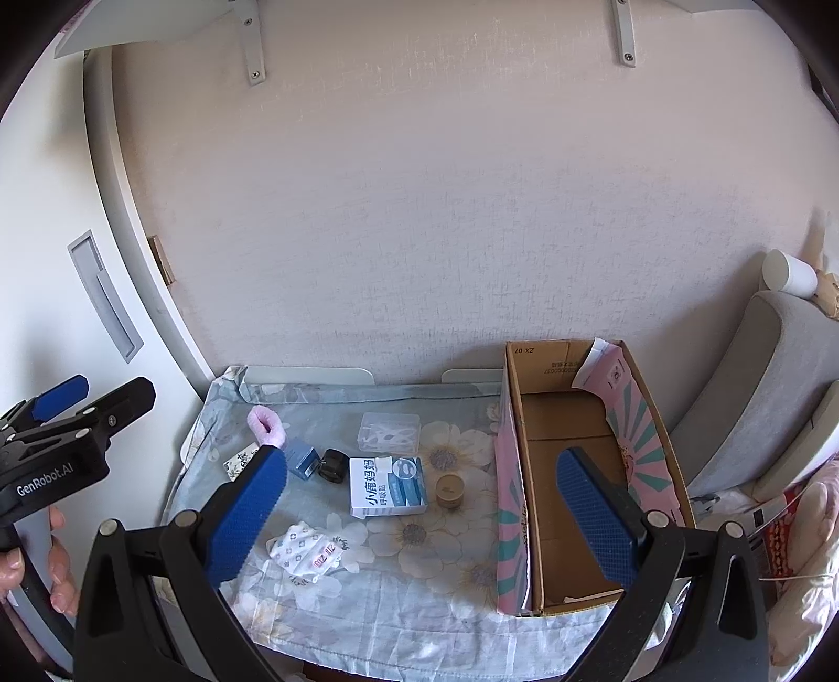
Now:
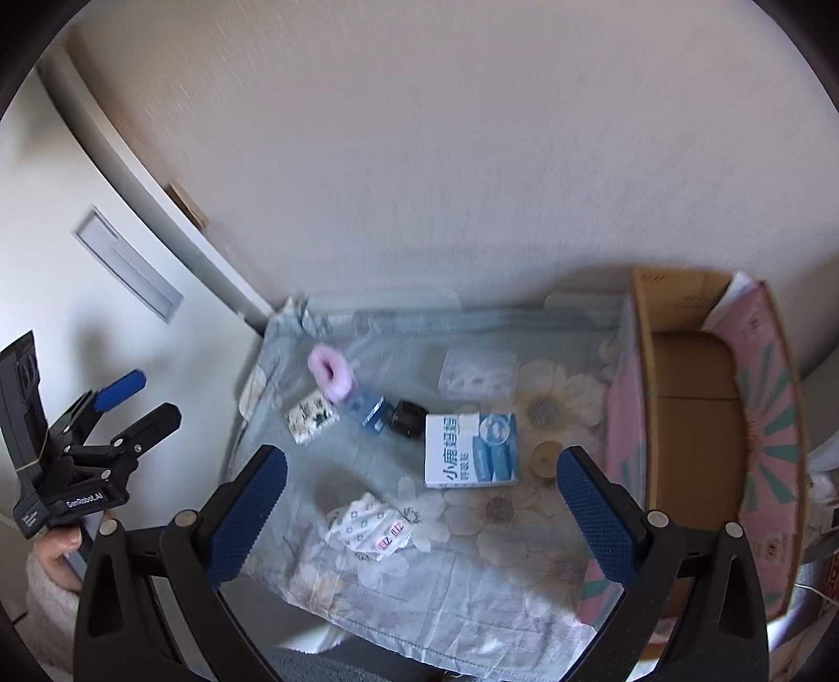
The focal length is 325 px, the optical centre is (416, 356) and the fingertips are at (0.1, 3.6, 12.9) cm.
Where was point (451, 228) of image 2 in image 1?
[371, 318]
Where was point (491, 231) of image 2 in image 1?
[401, 321]
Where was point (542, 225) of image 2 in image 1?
[440, 316]
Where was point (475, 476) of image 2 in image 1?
[392, 502]
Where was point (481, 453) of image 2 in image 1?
[395, 486]
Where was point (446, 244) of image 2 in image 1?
[367, 330]
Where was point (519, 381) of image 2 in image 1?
[421, 437]
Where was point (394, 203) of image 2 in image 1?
[331, 295]
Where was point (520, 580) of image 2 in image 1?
[441, 588]
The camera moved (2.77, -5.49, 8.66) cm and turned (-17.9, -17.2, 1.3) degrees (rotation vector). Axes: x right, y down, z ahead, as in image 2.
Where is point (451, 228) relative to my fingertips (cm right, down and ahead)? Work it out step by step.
Same point in image 1: (371, 318)
Lens distortion: too large to triangulate
Depth by eye: about 31.6 cm
Right of the camera: about 3.6 cm
Down from the camera: about -13.3 cm
Offset = (right, down, depth) - fingertips = (3.6, -13.3, 31.6) - (0.1, 3.6, 12.9) = (3.5, -16.9, 18.7) cm
If I closed now, would that point be between the fingertips? no
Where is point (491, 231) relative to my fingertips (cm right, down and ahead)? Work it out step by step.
Same point in image 1: (401, 321)
Lens distortion: too large to triangulate
Depth by eye: about 30.9 cm
Right of the camera: about 7.6 cm
Down from the camera: about -12.9 cm
Offset = (right, down, depth) - fingertips = (7.6, -12.9, 30.9) - (0.1, 3.6, 12.9) = (7.5, -16.5, 18.0) cm
If I closed now, would that point be between the fingertips? no
